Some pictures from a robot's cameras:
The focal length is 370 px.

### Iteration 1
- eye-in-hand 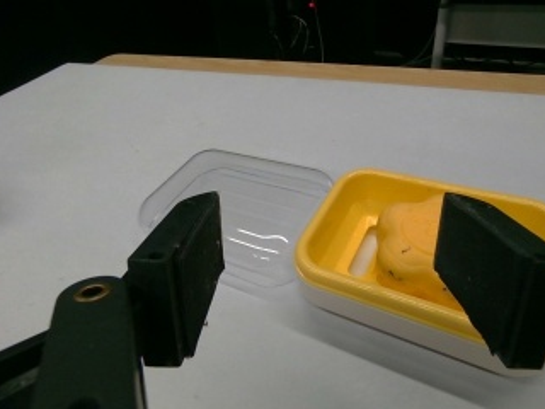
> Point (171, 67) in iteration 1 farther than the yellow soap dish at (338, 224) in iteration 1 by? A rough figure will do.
0.34 metres.
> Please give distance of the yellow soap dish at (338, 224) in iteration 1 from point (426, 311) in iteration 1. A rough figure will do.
0.08 metres.

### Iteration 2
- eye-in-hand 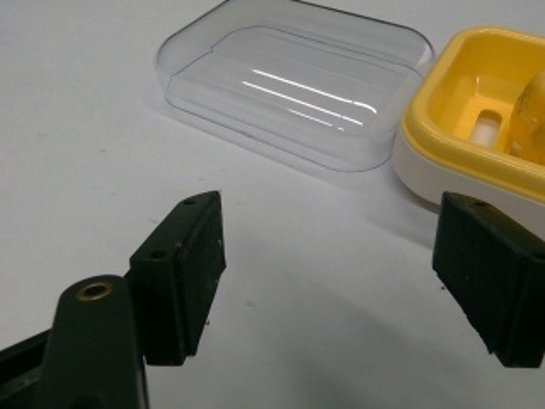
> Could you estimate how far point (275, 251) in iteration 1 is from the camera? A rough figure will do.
0.25 metres.
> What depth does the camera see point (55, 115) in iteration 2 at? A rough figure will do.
0.20 metres.
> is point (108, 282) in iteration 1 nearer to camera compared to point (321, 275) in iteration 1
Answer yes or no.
Yes.
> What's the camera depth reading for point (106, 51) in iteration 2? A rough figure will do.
0.24 metres.
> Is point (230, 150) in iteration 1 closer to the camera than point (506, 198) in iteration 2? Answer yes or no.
No.
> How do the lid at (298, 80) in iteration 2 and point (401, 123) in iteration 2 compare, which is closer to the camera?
Point (401, 123) in iteration 2.
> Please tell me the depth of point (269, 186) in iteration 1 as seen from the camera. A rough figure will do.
0.30 metres.
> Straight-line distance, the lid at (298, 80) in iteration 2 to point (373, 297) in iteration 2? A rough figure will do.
0.13 metres.
